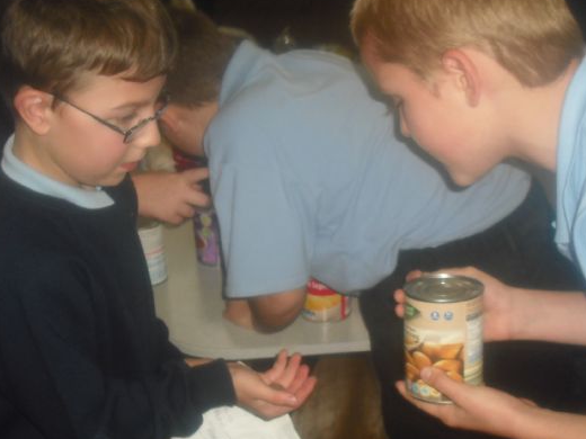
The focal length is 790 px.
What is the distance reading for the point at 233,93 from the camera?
4.58 ft

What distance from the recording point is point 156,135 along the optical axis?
1.14 meters

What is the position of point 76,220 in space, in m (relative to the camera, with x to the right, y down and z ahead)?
(-0.29, 0.00, 1.06)

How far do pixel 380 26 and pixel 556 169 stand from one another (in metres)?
0.30

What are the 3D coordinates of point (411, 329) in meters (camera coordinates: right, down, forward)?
(0.16, 0.14, 1.03)

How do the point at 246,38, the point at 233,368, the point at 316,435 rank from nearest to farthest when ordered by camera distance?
1. the point at 233,368
2. the point at 246,38
3. the point at 316,435

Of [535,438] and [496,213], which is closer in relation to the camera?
[535,438]

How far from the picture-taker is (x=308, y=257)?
137cm

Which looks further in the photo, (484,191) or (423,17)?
(484,191)

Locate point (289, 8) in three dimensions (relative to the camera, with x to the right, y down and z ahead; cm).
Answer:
(-3, -190, 712)

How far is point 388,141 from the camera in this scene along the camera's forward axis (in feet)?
4.42

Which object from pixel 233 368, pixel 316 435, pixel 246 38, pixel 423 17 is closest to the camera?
pixel 423 17

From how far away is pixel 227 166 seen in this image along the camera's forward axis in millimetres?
1295

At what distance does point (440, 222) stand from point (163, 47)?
0.56 m

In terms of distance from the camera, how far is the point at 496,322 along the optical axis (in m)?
1.25

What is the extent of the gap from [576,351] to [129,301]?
3.21 feet

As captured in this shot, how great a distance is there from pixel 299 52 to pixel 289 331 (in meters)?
0.53

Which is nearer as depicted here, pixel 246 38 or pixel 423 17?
pixel 423 17

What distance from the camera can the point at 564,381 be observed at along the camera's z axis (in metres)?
1.50

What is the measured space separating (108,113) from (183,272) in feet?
1.93

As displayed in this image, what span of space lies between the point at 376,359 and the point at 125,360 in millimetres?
489

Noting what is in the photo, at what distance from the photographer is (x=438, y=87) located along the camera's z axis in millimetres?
1010

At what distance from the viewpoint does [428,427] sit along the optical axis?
1.47 m
